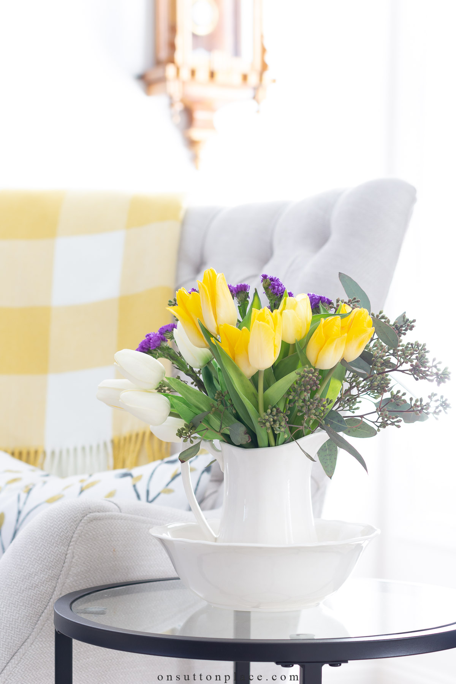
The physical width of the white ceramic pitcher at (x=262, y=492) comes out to 0.15 m.
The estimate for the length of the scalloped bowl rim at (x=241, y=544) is 0.30 m.
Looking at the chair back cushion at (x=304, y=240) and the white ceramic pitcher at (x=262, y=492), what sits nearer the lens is the white ceramic pitcher.
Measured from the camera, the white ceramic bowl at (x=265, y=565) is 1.30 m away.
